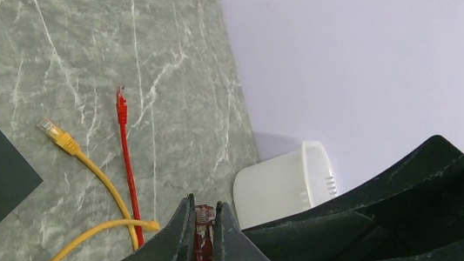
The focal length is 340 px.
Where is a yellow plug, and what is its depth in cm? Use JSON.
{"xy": [61, 138], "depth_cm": 30.8}
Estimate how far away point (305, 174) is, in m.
0.531
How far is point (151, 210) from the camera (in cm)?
41.5
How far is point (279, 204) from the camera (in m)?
0.559
